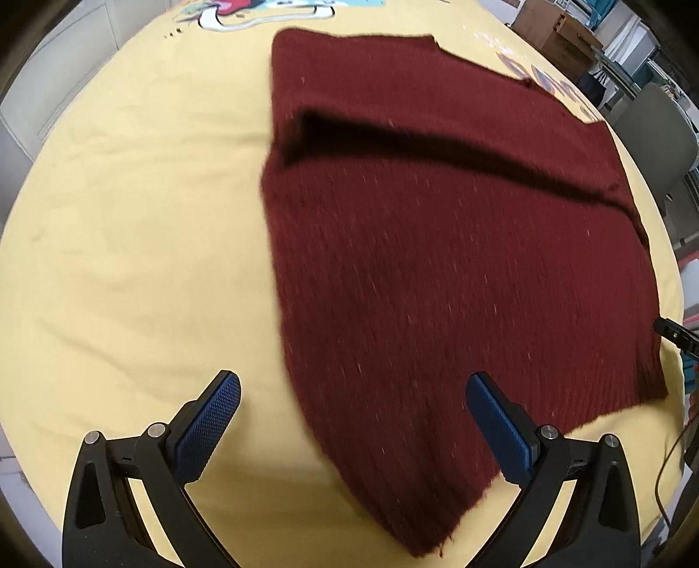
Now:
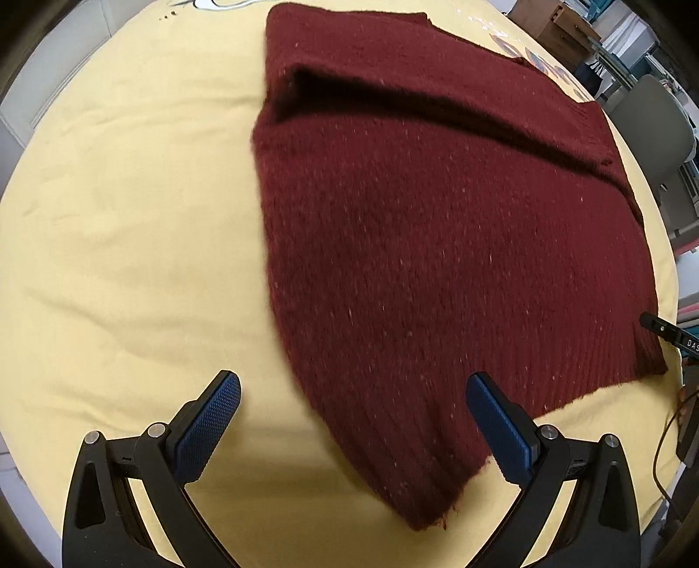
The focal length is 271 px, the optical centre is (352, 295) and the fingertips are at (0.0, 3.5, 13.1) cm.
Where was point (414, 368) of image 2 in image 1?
[419, 415]
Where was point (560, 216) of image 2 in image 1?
[566, 255]
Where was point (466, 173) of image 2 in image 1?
[474, 219]
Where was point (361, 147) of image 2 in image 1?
[370, 197]
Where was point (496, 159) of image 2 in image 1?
[504, 200]
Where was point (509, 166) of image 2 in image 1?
[517, 206]
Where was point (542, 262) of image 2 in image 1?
[547, 307]
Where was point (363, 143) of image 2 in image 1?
[372, 192]
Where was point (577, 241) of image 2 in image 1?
[582, 279]
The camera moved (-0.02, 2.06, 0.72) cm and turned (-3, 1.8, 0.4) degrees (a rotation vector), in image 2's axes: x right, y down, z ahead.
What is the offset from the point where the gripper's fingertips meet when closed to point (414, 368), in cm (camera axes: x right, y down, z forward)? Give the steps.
Same point in image 1: (419, 415)
Lens distortion: too large to triangulate
Estimated depth ~ 12.1 cm
Right of the camera ~ 2.9 cm
Down from the camera ~ 3.4 cm
From the fingertips = (right, down, depth) - fingertips = (2.9, 3.4, 12.1) - (0.0, 3.5, 13.1) = (2.9, -0.1, -1.0) cm
Between the fingers? maybe
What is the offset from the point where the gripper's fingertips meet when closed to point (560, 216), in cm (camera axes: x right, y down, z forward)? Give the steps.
Same point in image 1: (566, 255)
Lens distortion: too large to triangulate
Estimated depth ~ 16.3 cm
Right of the camera ~ 16.7 cm
Down from the camera ~ -6.3 cm
From the fingertips = (right, down, depth) - fingertips = (16.7, -6.3, 16.3) - (0.0, 3.5, 13.1) = (16.7, -9.8, 3.2) cm
Between the fingers? no
